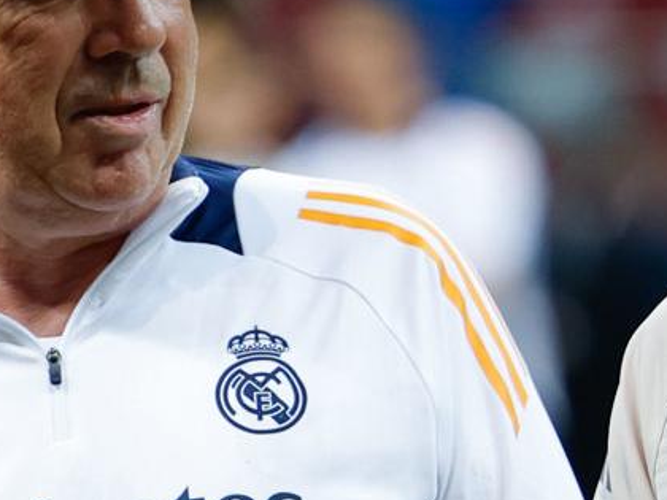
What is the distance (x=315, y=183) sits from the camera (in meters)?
6.84

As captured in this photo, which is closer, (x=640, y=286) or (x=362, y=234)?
(x=362, y=234)

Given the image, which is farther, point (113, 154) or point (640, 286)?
point (640, 286)

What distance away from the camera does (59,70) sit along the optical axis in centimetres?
638

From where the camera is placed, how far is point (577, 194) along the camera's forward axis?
23667 mm

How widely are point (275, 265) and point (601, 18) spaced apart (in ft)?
74.6

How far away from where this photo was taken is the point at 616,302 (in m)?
22.4

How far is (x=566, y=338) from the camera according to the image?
73.9ft

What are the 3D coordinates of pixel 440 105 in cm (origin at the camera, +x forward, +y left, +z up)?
(2066, -39, 53)

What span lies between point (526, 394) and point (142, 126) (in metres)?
0.58

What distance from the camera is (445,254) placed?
22.1 feet

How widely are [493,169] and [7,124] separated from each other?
35.0ft

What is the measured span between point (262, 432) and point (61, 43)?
49 cm

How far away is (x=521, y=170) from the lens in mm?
17476

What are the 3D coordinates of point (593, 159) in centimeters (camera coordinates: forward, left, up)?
(2390, -109, 38)

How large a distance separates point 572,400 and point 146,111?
15.5 metres

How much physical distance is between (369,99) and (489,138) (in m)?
0.69

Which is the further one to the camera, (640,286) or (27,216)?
(640,286)

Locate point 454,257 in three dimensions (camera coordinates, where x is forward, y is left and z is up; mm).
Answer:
(6762, -145, -9)

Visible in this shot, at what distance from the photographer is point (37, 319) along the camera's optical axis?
6559 mm

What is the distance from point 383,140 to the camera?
1681 centimetres
